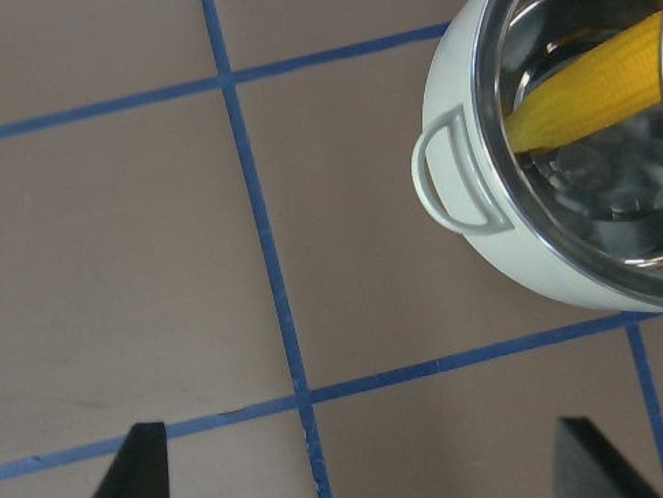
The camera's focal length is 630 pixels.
[request] gripper-frame offset to the corn at (613,81), in inches?
[reply] 6.6 inches right / 4.3 inches up / 8.7 inches forward
